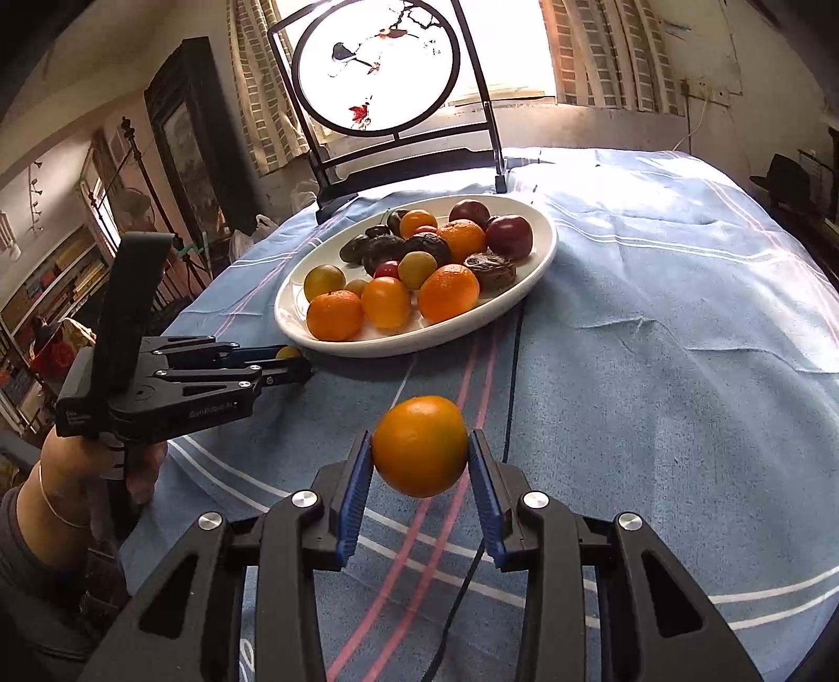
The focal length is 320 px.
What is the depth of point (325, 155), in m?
0.552
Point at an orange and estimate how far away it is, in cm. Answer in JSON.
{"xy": [420, 441], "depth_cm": 11.2}
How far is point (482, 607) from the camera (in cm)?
9.3
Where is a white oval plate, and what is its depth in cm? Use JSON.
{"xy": [420, 334], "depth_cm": 17.9}
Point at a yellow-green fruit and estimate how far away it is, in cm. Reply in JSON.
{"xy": [418, 266], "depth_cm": 22.3}
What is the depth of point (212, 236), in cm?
150.7
